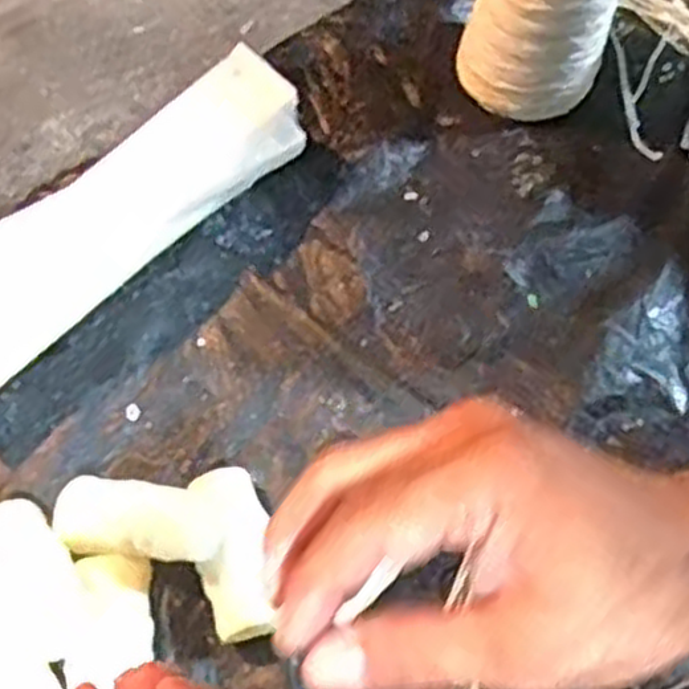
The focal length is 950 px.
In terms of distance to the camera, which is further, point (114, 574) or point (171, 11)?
point (171, 11)

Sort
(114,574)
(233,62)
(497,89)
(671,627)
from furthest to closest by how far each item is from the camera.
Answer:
(497,89), (233,62), (114,574), (671,627)

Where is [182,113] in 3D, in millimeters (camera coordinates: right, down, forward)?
(-129, -183, 759)

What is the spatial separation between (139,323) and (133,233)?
74 mm

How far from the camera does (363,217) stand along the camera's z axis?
0.815 meters

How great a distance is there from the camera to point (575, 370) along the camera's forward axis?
76.7cm

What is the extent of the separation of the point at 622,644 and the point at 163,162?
59.3 cm

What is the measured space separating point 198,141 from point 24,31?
4.529 feet

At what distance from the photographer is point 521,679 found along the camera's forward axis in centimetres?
26.7

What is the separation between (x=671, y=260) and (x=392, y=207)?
236mm

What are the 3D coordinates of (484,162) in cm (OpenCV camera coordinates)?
(12.3, -16.0, 84.9)

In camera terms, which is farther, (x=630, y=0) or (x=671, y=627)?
(x=630, y=0)

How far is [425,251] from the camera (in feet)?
2.621

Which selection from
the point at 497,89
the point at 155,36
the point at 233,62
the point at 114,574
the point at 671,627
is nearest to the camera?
the point at 671,627

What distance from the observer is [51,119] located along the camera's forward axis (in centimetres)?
184.1

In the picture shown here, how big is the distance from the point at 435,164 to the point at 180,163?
224mm

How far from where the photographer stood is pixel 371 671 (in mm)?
278

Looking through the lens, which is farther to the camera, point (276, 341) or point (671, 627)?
point (276, 341)

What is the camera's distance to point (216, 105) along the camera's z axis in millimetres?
760

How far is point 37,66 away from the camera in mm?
1937

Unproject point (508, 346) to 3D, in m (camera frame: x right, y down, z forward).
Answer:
(0.132, 0.002, 0.772)

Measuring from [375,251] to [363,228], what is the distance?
0.94 inches

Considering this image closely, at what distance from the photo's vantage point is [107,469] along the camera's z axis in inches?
28.51
